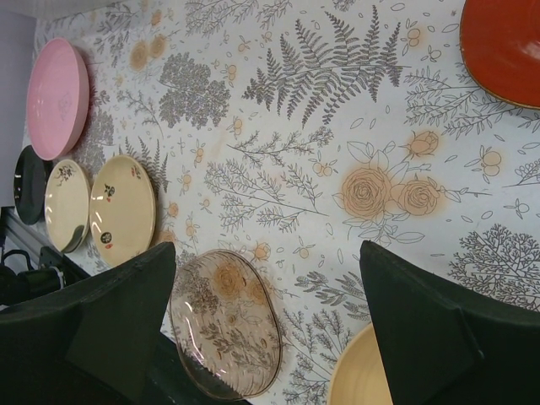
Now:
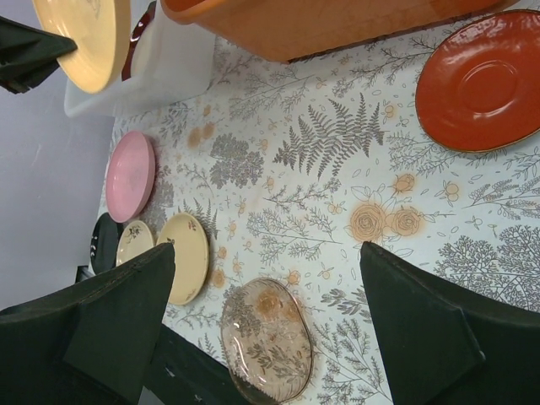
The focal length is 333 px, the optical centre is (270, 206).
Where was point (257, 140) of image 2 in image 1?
[223, 65]
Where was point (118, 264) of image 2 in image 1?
[47, 211]
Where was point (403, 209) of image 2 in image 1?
[418, 180]
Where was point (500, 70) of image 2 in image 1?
out of view
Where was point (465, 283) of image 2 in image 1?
[490, 287]
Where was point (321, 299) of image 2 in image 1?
[296, 282]
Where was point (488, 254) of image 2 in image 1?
[529, 253]
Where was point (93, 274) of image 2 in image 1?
[20, 220]
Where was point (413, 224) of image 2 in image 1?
[428, 200]
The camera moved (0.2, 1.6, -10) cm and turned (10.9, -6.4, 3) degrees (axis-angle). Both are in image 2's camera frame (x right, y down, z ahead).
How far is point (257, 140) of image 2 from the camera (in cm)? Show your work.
In image 1: (223, 65)
Lens distortion: small
With the camera's turn undone = (223, 65) rotated by (-10.9, 6.4, -3) degrees = (257, 137)
Shift in y = 137 - 140 = -3 px, too small to triangulate
Depth ≈ 48.3 cm
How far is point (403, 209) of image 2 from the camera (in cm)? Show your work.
In image 1: (418, 180)
Lens distortion: small
With the camera's turn undone = (418, 180) rotated by (-10.9, 6.4, -3) degrees = (465, 235)
Shift in x = 465 - 403 = 62 px
Pixels from centre = 465 - 270 = 195 px
Depth = (focal length * move right - pixels from centre * move ahead) / shift = (333 * 0.2 - 195 * (-10)) / 62 = (66.6 - (-1950)) / 62 = 2016.6 / 62 = 32.5 cm
